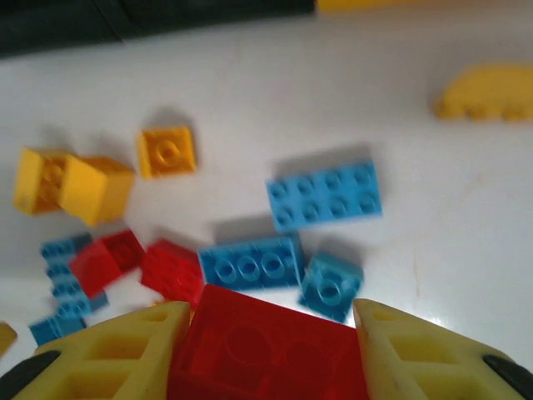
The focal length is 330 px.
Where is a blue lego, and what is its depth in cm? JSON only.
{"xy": [339, 193], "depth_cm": 18.7}
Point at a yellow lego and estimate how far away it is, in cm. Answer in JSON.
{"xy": [165, 150], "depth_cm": 21.6}
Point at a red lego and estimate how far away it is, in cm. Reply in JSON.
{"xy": [112, 256], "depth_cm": 22.5}
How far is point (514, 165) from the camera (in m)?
0.178
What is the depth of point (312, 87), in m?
0.202
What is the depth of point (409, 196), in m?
0.195
